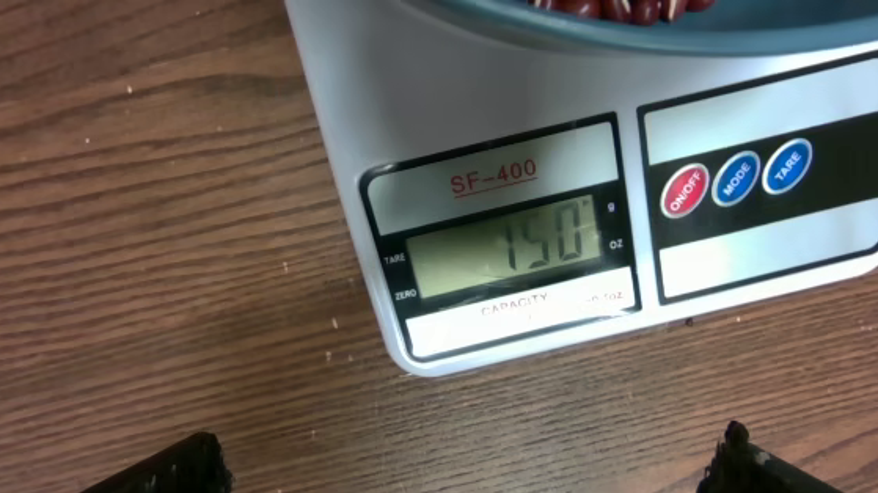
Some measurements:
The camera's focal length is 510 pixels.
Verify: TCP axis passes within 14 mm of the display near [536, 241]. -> no
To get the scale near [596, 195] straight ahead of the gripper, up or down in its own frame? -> up
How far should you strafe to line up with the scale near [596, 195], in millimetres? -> right by 32
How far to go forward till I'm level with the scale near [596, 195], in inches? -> 2.5
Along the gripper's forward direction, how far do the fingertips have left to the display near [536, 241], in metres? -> 0.060
